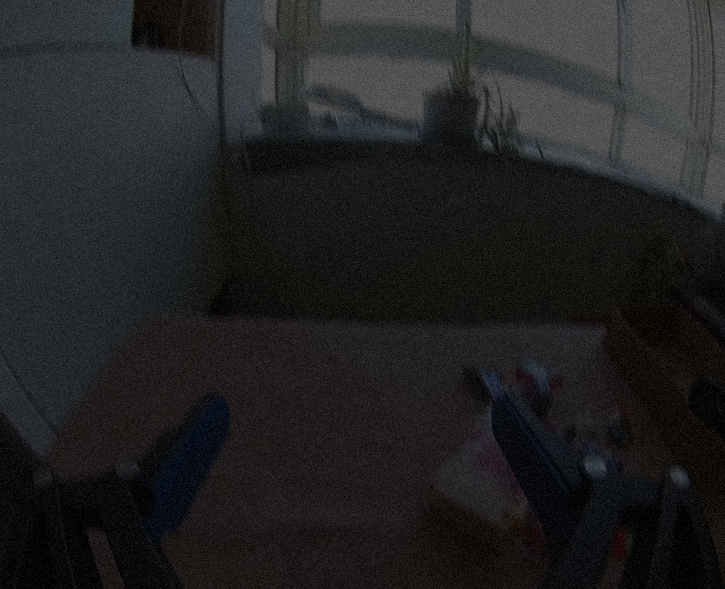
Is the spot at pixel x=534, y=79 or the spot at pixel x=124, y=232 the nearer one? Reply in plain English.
The nearer one is the spot at pixel x=124, y=232.
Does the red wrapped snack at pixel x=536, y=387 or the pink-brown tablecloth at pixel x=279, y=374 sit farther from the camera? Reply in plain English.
Looks like the pink-brown tablecloth.
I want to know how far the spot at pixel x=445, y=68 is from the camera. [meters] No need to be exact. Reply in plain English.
Close to 1.19 m.
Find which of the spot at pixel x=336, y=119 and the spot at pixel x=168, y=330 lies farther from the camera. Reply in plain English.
The spot at pixel x=336, y=119 is further away.
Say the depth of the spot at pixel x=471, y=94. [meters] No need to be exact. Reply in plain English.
Its depth is about 0.62 m.
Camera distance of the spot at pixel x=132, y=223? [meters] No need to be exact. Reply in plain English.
It's about 0.40 m away.
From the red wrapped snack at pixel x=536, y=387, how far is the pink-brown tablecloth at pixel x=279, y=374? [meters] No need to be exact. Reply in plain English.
It's about 0.26 m.
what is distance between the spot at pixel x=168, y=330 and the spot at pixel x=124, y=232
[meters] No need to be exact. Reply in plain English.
roughly 0.15 m
